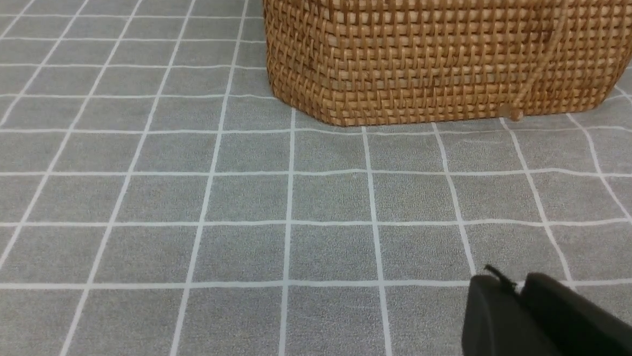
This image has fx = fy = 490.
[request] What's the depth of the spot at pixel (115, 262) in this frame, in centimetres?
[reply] 24.7
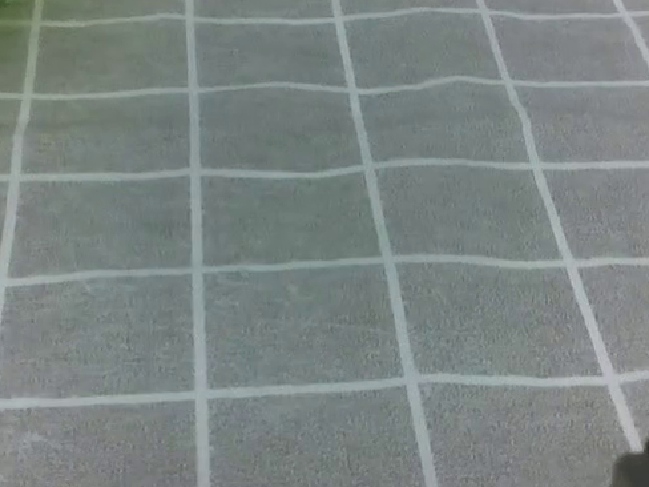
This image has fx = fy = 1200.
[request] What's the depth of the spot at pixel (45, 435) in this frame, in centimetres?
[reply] 26.1
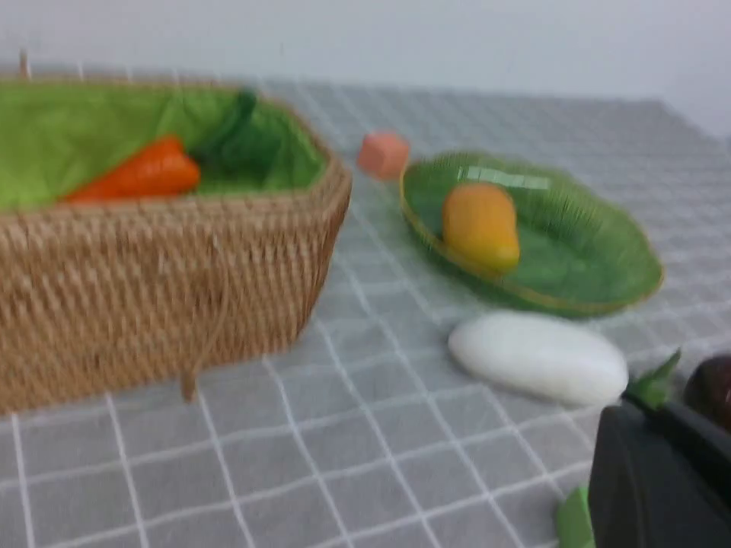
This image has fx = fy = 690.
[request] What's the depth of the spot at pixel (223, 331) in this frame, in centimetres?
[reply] 41.3
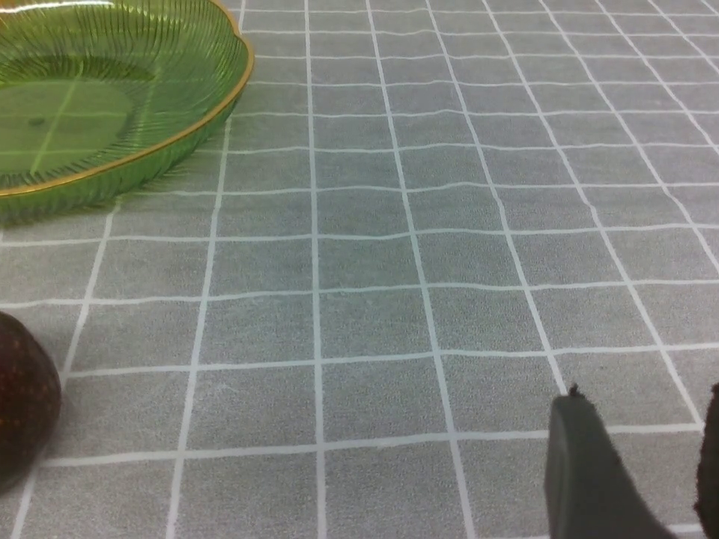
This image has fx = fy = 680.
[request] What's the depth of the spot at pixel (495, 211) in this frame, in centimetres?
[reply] 34.5
